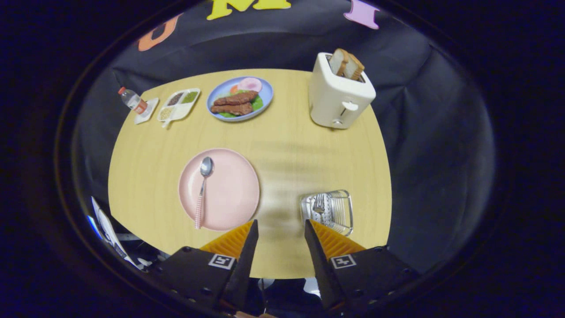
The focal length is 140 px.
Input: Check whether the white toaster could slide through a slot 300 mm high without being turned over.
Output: yes
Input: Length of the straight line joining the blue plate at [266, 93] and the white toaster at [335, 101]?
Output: ~227 mm
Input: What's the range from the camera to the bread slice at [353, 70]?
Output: ~245 mm
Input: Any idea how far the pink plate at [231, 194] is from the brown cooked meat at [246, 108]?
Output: ~251 mm
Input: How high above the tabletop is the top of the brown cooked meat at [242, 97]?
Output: ~47 mm
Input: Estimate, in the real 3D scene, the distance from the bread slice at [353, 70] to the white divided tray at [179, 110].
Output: ~531 mm
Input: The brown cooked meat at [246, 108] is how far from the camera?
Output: ~341 mm
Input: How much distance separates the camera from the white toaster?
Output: ~266 mm
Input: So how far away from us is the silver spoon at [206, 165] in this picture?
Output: ~306 mm
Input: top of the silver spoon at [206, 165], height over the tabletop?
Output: ~36 mm
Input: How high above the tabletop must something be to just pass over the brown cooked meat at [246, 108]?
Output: ~40 mm
